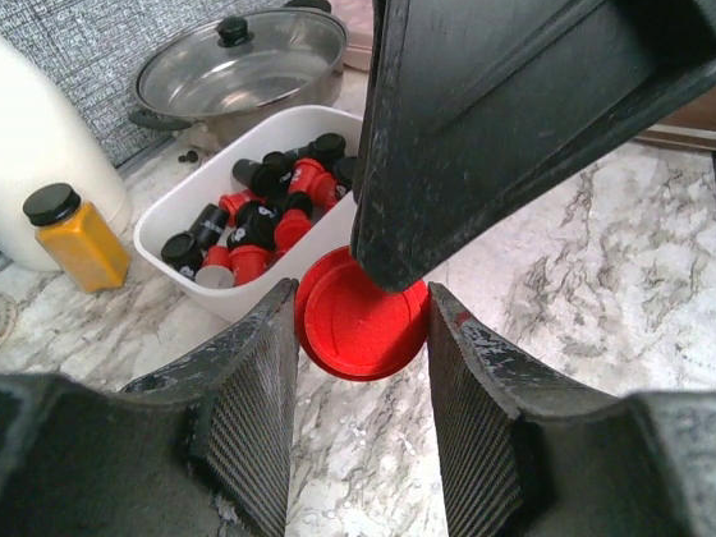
Would you mind estimating how wide the small yellow-capped bottle is? My estimate is 5.3cm.
So how long's the small yellow-capped bottle? Approximately 11.1cm.
Please tell me the depth of the small yellow-capped bottle as seen from the camera. Roughly 42.6cm from the viewpoint.
